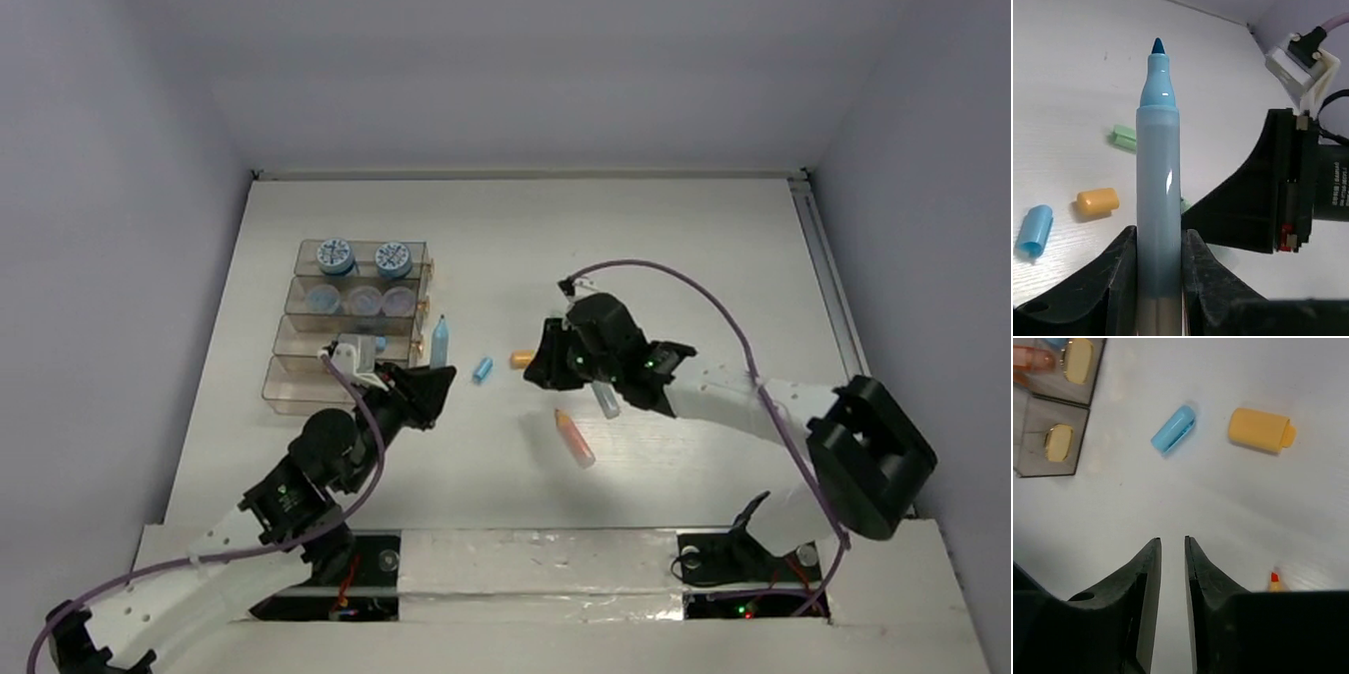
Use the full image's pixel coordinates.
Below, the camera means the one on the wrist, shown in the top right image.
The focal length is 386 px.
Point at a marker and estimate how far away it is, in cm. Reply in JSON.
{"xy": [1159, 178], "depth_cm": 12.1}
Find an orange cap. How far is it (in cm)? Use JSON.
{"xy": [1097, 200], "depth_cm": 37.4}
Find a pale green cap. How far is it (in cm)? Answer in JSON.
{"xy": [1123, 136], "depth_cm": 44.5}
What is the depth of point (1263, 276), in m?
0.479
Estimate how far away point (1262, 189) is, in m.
0.273
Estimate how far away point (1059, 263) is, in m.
0.338
